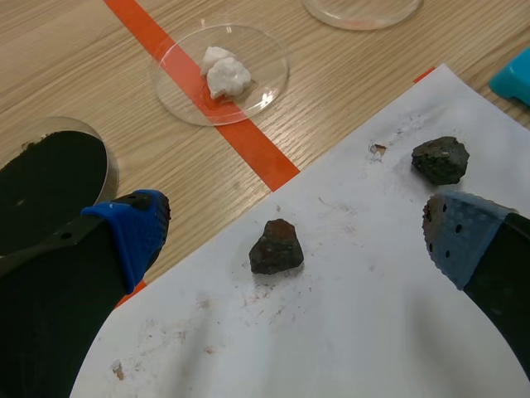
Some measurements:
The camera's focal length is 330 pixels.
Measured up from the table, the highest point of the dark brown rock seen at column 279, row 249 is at 2 cm.
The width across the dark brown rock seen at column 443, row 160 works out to 3 cm.
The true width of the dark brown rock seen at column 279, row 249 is 2 cm.
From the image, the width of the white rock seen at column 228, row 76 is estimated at 3 cm.
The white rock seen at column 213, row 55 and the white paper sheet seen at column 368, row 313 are 18 cm apart.
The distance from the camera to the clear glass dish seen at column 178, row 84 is 22 cm.
